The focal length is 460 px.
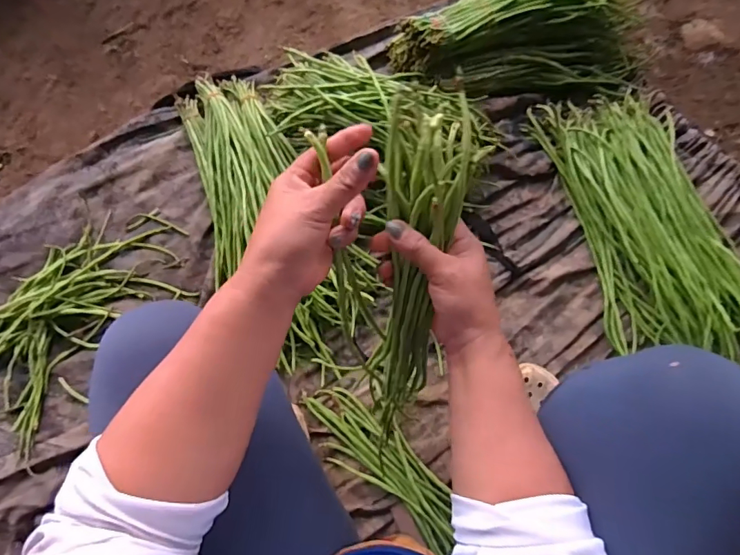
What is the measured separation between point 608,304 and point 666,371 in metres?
0.49

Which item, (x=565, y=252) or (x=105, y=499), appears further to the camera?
(x=565, y=252)

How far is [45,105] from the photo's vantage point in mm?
889

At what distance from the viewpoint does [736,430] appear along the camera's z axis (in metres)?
0.30

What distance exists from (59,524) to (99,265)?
0.57 m

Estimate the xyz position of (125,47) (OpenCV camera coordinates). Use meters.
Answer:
(-0.494, -0.464, 0.923)

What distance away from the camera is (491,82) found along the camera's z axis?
2.749 feet

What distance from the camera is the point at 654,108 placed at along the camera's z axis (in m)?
0.87

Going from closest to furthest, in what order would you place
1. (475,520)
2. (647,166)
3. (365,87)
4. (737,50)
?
(475,520) < (365,87) < (647,166) < (737,50)

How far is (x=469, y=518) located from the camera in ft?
1.19

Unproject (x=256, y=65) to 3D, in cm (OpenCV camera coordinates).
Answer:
(-22.6, -42.0, 90.9)

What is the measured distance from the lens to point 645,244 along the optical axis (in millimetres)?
774

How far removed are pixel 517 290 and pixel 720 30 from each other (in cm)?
67.3

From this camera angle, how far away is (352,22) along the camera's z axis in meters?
0.95

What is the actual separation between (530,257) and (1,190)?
97.3 cm

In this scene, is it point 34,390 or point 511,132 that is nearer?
point 34,390

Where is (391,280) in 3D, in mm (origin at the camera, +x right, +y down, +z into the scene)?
(19, 3, 420)

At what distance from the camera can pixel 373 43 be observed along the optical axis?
899mm

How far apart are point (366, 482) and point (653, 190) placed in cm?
68.6

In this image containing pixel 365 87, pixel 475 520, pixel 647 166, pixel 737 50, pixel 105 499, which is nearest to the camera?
pixel 105 499

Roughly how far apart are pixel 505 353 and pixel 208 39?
0.90 meters

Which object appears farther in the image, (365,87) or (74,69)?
(74,69)

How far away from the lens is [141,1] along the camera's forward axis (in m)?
0.96
